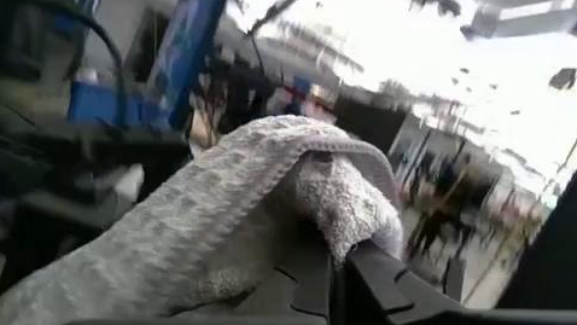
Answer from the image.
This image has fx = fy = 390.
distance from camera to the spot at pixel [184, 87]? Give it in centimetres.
about 57.8 cm
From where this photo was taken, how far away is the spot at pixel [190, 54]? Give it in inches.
about 22.8 in
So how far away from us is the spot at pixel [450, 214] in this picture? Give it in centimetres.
about 421.3 cm
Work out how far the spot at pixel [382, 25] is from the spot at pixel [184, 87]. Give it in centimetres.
about 386.7 cm
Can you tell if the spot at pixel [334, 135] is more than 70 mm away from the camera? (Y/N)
Y
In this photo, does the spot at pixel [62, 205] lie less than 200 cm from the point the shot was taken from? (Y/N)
Y
